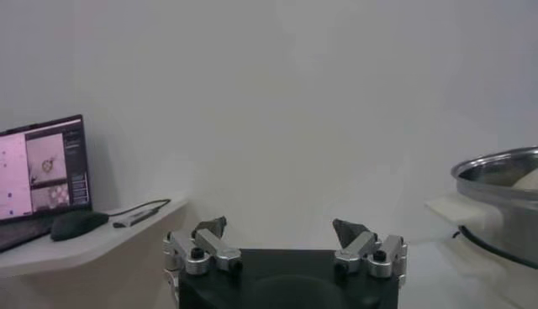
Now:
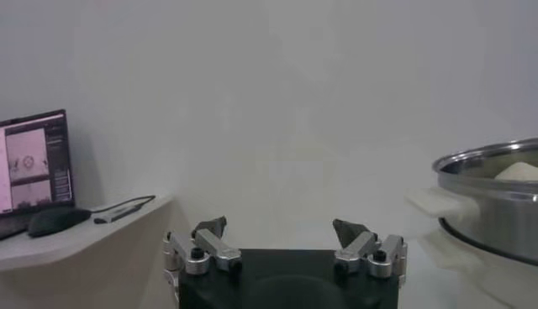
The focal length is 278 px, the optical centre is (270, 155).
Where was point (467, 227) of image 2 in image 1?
[490, 235]
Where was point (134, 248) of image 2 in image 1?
[148, 250]
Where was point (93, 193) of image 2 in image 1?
[109, 196]
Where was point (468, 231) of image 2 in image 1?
[491, 240]
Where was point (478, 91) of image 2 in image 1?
[494, 93]
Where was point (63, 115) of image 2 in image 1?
[80, 120]
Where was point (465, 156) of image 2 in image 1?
[484, 161]
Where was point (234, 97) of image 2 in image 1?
[247, 101]
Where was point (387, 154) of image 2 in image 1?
[401, 158]
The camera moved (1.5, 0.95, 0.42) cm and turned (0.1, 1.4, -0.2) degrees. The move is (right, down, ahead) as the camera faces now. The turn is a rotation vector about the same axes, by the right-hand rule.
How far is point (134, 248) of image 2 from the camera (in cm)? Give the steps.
Match in image 1: (148, 250)
Lens distortion: small
Without the rotation = (148, 250) rotated by (-0.1, -1.4, 0.2) degrees = (139, 251)
Disparity in x = 139 - 134 = 5 px, too small to triangulate
Depth by eye ≈ 73.5 cm
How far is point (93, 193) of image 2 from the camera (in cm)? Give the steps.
Match in image 1: (109, 196)
Lens distortion: small
Without the rotation = (109, 196) rotated by (-0.1, -1.4, 0.2) degrees = (100, 197)
Disparity in x = 100 - 93 = 7 px, too small to triangulate
Depth by eye ≈ 73.6 cm
